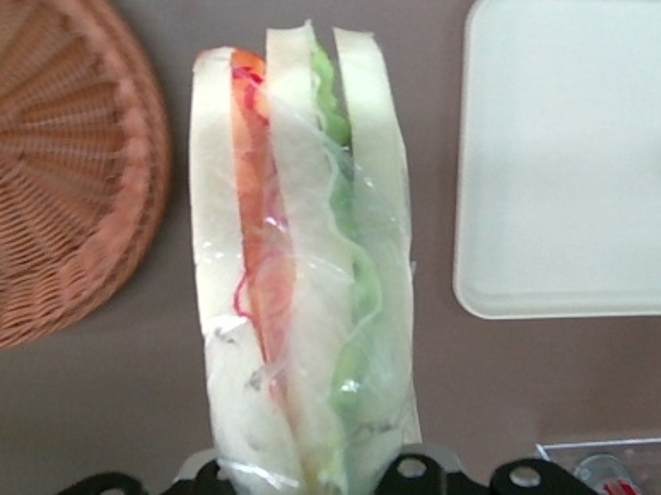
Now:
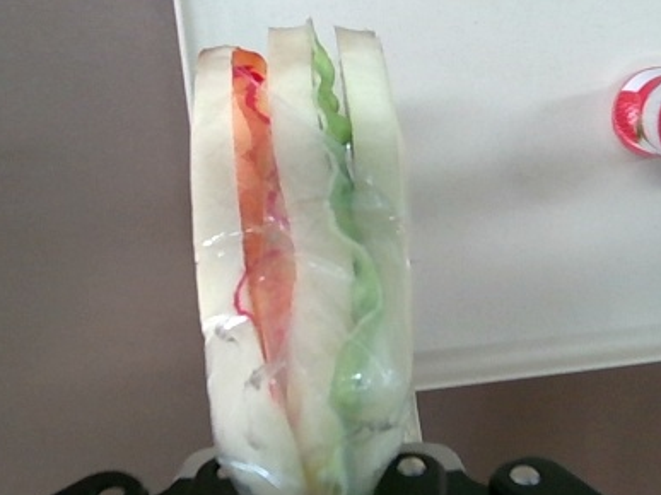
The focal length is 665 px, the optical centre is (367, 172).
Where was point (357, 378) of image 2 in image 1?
moved
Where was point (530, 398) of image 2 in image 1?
[649, 331]
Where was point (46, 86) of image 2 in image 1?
hidden
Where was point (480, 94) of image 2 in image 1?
[650, 118]
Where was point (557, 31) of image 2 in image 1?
out of view
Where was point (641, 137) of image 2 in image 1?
out of view
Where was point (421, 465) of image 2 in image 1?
on the gripper
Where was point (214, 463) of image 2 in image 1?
on the gripper
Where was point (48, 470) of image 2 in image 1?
hidden
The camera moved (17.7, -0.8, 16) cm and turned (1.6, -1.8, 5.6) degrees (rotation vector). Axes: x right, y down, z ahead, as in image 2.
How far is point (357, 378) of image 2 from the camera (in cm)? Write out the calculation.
Same point in image 1: it moved, so can't triangulate
Depth ≈ 12.6 cm
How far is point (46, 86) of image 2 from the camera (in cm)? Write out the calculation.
Same point in image 1: hidden, so can't triangulate
Depth ≈ 34.5 cm
